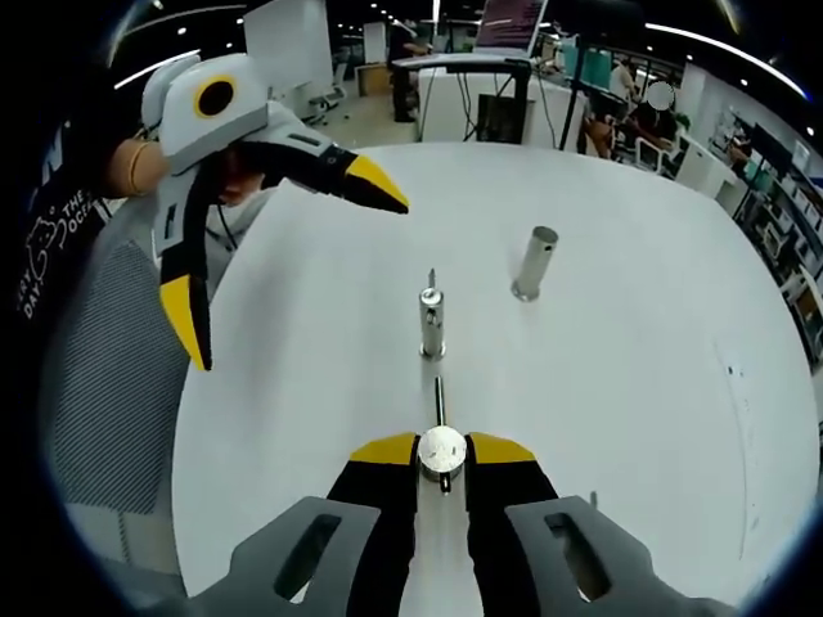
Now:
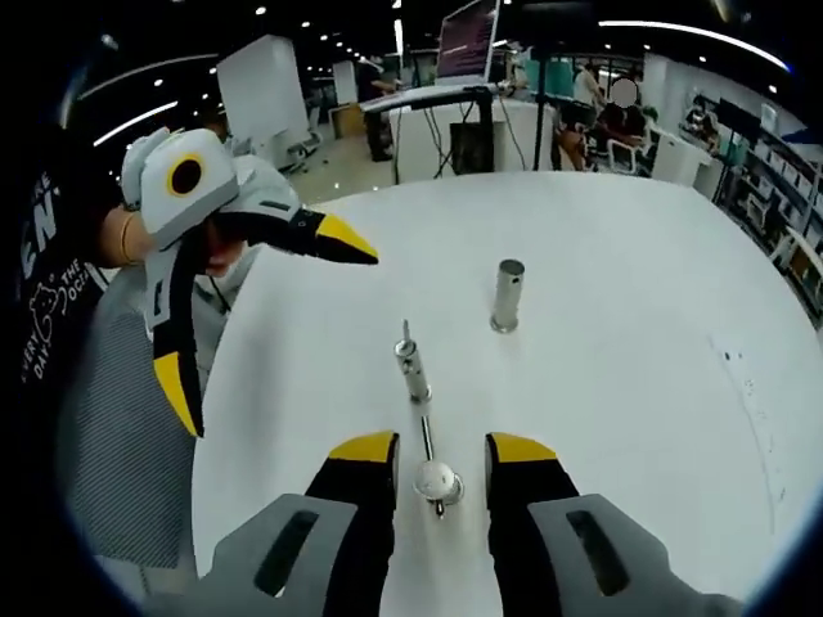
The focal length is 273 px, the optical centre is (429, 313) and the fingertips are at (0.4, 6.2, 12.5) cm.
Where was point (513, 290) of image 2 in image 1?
[542, 258]
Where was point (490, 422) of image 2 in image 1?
[503, 391]
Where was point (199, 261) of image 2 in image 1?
[217, 188]
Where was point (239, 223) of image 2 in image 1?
[262, 155]
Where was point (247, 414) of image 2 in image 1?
[247, 355]
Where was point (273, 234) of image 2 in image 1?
[297, 169]
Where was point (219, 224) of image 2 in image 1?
[240, 154]
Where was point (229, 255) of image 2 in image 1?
[247, 185]
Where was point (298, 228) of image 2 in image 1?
[327, 164]
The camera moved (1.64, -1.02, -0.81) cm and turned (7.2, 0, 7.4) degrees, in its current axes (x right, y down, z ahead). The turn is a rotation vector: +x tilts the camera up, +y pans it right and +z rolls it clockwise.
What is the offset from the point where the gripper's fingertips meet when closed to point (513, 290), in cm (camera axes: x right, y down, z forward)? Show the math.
Same point in image 1: (542, 258)
Lens distortion: too large to triangulate
Depth by eye ≈ 19.6 cm
Right of the camera ≈ 6.2 cm
Down from the camera ≈ -1.8 cm
From the fingertips = (right, down, depth) − fingertips = (6.2, -1.8, 19.6) − (0.4, 6.2, 12.5) = (5.8, -8.0, 7.1) cm
Would the fingertips close on that exact spot? no
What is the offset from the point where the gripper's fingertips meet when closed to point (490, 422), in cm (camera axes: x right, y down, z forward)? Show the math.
Same point in image 1: (503, 391)
Lens distortion: small
Corrected for the turn = (503, 391) rotated by (-7.2, 0, -7.4) degrees = (518, 419)
Disparity in x = 518 − 490 = 28 px
Pixels from centre = 518 − 429 = 89 px
Depth = (focal length × move right − pixels from centre × move ahead) / disparity = (273 × 1.64 − 89 × (-0.81)) / 28 = (447.72 − (-72.09)) / 28 = 519.81 / 28 = 18.6 cm
Right of the camera ≈ 4.5 cm
Down from the camera ≈ 8.0 cm
From the fingertips = (right, down, depth) − fingertips = (4.5, 8.0, 18.6) − (0.4, 6.2, 12.5) = (4.1, 1.8, 6.1) cm
Would the fingertips close on that exact spot? no
